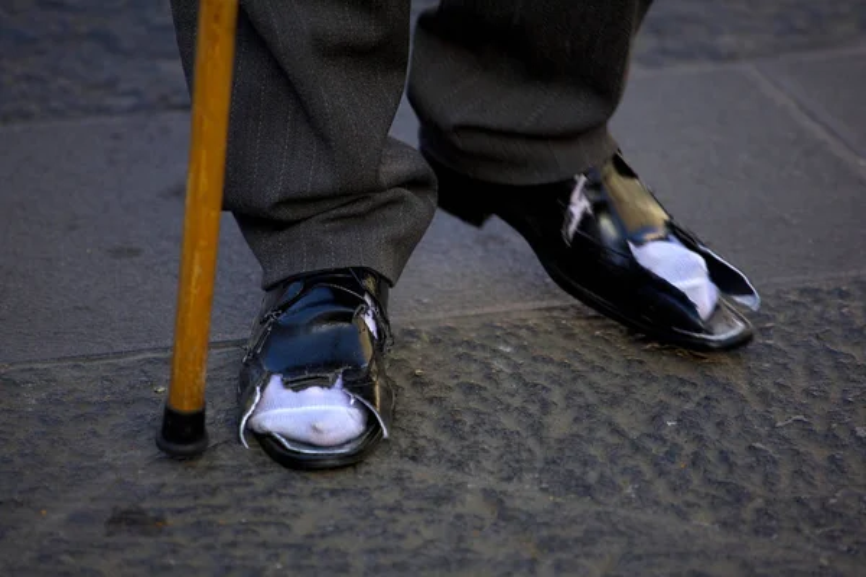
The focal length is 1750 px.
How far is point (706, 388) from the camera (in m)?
1.29
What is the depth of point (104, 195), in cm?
156.5
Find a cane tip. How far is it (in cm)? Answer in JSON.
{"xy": [182, 433], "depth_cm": 116.3}
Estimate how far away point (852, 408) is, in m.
1.26
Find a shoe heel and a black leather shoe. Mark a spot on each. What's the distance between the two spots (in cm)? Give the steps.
Shoe heel: at (464, 209), depth ≈ 143.2 cm
Black leather shoe: at (606, 253), depth ≈ 135.1 cm
Offset across the image ≈ 11.5 cm
Depth offset = 143.2 − 135.1 = 8.1 cm
Straight-line distance = √(offset across the image² + depth offset²) = √(11.5² + 8.1²) = 14.1 cm
